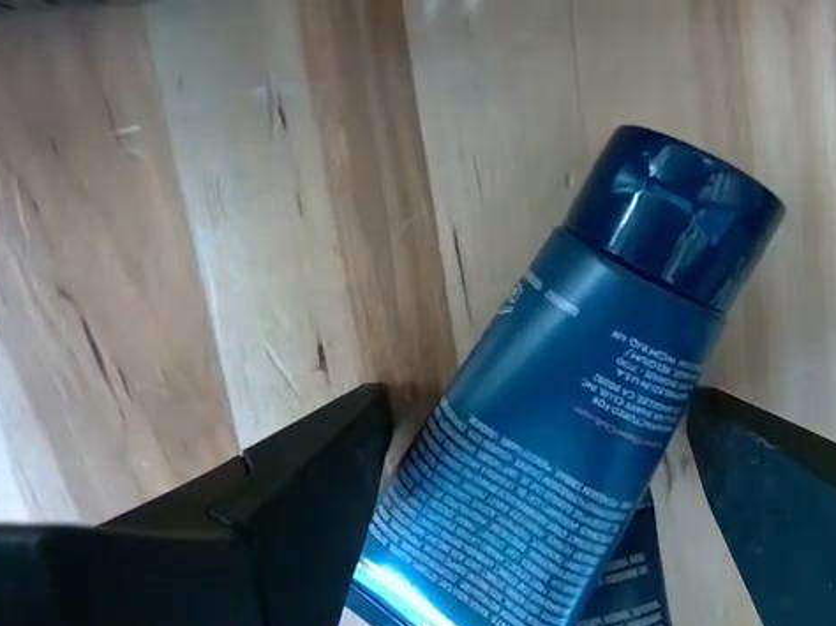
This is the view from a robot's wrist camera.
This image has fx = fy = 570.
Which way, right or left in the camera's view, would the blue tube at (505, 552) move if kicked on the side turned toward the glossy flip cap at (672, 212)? left
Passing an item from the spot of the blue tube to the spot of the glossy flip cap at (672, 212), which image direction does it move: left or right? right
